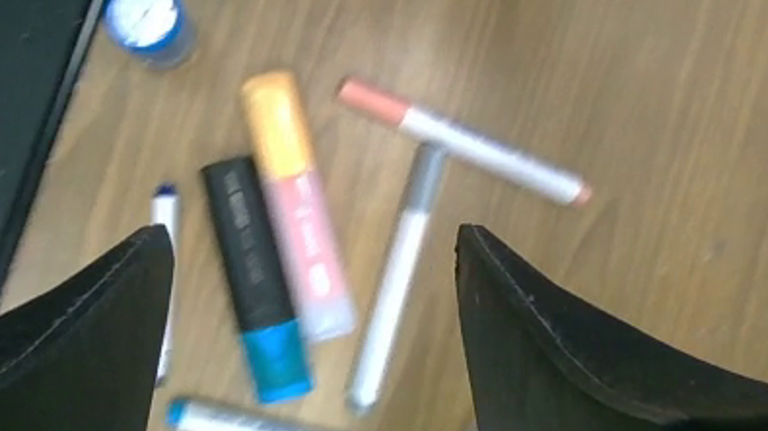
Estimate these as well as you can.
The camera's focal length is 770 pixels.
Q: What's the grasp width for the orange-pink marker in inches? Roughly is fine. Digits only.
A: 1
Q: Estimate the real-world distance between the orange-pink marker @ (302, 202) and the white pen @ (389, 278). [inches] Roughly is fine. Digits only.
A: 2
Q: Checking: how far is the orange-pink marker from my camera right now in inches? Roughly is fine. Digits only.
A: 13
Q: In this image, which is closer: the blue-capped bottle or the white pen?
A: blue-capped bottle
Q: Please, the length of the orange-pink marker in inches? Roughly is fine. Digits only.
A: 5
